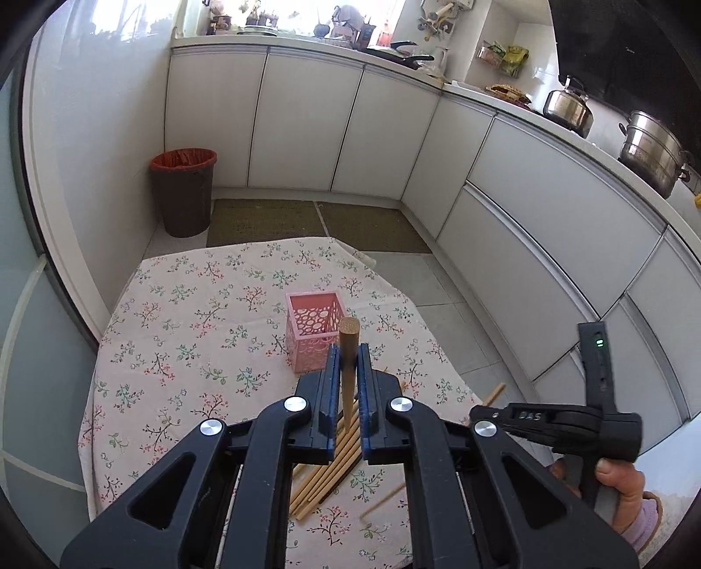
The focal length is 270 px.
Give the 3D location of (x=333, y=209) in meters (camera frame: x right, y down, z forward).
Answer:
(-0.082, -0.382, 1.306)

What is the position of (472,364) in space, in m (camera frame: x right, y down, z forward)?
(0.413, 0.263, 0.821)

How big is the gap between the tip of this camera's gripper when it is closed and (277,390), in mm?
275

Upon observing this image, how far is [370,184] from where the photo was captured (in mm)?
1302

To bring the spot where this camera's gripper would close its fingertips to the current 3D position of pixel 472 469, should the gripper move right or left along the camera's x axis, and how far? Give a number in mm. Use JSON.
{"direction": "right", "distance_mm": 33}

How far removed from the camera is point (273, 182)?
114.8cm

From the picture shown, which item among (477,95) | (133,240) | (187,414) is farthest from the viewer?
(477,95)

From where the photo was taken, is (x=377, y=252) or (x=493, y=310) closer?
(x=493, y=310)

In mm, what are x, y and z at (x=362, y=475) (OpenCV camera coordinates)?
(17, 251, 294)

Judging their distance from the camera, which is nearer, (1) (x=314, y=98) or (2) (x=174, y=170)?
(2) (x=174, y=170)

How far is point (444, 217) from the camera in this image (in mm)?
1102

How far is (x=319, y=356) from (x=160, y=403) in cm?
24.6

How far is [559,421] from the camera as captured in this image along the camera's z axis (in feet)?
0.403

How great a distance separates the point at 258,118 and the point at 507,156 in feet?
3.155

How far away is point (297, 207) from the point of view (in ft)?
4.061

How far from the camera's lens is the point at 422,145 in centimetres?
118.9

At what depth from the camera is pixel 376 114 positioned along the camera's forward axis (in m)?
1.025

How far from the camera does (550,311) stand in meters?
0.644

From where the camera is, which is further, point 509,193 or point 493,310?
point 493,310

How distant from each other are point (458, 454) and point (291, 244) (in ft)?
1.839

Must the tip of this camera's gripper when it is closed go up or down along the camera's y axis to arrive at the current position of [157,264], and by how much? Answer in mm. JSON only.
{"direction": "up", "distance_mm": 79}

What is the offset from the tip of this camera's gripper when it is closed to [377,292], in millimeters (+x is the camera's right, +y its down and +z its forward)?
(59, -22, 436)

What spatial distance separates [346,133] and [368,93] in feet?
0.702

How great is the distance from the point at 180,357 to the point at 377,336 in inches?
13.17

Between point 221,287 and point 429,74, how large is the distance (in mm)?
1492

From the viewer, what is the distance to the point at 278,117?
926 millimetres

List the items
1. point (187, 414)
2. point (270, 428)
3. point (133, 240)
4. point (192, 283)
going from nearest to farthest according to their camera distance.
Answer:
point (270, 428) < point (187, 414) < point (192, 283) < point (133, 240)
